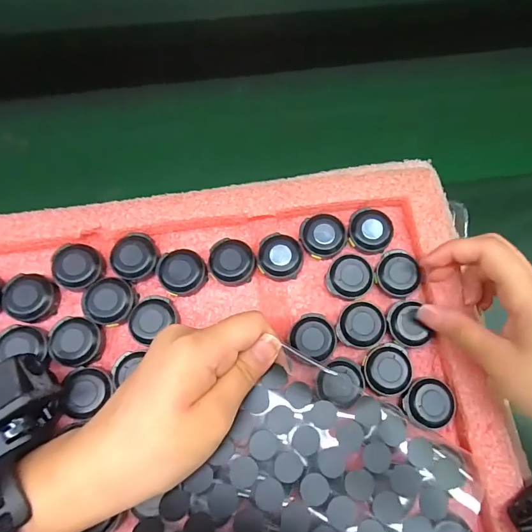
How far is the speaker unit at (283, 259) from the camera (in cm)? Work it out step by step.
Opposite edges: (280, 233), (280, 280)
Actual span: about 3.1 cm
Span in the image = 280 - 233 = 47 px
Focal length: about 410 px
Distance = focal length * actual span / span in the image = 410 * 3.1 / 47 = 27.0 cm
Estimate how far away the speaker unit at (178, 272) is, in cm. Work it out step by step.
Opposite edges: (156, 272), (207, 272)
Actual span: about 3.3 cm
Span in the image = 207 - 156 = 51 px
Distance = focal length * actual span / span in the image = 410 * 3.3 / 51 = 26.5 cm
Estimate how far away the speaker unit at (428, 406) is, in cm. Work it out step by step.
Opposite edges: (401, 403), (455, 403)
Actual span: about 3.2 cm
Span in the image = 455 - 401 = 54 px
Distance = focal length * actual span / span in the image = 410 * 3.2 / 54 = 24.3 cm
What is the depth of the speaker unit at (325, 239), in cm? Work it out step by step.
Opposite edges: (299, 236), (345, 236)
Actual span: about 3.1 cm
Span in the image = 345 - 299 = 46 px
Distance = focal length * actual span / span in the image = 410 * 3.1 / 46 = 27.6 cm
